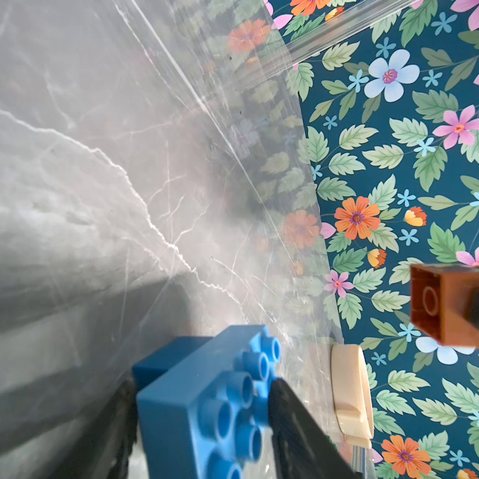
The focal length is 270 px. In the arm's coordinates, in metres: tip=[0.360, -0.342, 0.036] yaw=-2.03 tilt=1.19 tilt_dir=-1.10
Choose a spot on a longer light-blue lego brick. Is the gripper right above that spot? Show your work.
Longer light-blue lego brick: pixel (200, 406)
Spot straight below the gripper: (206, 392)
Error right in the picture ≈ -0.027 m
Error up in the picture ≈ 0.000 m
Picture right, in the arm's axes = (cos(yaw), sin(yaw)) = (cos(-2.03), sin(-2.03)) = (-0.443, -0.896)
Picture up, in the arm's axes = (-sin(yaw), cos(yaw)) = (0.896, -0.443)
Move = error right × picture right + error up × picture up = -0.027 × (-0.443, -0.896) + 0.000 × (0.896, -0.443) = (0.012, 0.024) m
Goal = tip + move = (0.360, -0.342) + (0.012, 0.024) = (0.372, -0.318) m
Length of the move = √(0.012² + 0.024²) = 0.027 m
Lined up (within 0.02 m)? 0.027 ≥ 0.02, so no
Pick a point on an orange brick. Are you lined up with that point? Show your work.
Orange brick: pixel (446, 306)
Spot straight below the gripper: (206, 392)
Error right in the picture ≈ 0.077 m
Error up in the picture ≈ 0.030 m
Picture right, in the arm's axes = (cos(yaw), sin(yaw)) = (cos(-2.03), sin(-2.03)) = (-0.443, -0.896)
Picture up, in the arm's axes = (-sin(yaw), cos(yaw)) = (0.896, -0.443)
Move = error right × picture right + error up × picture up = 0.077 × (-0.443, -0.896) + 0.030 × (0.896, -0.443) = (-0.007, -0.082) m
Goal = tip + move = (0.360, -0.342) + (-0.007, -0.082) = (0.353, -0.424) m
Length of the move = √((-0.007)² + (-0.082)²) = 0.082 m
Lined up (within 0.02 m)? 0.082 ≥ 0.02, so no
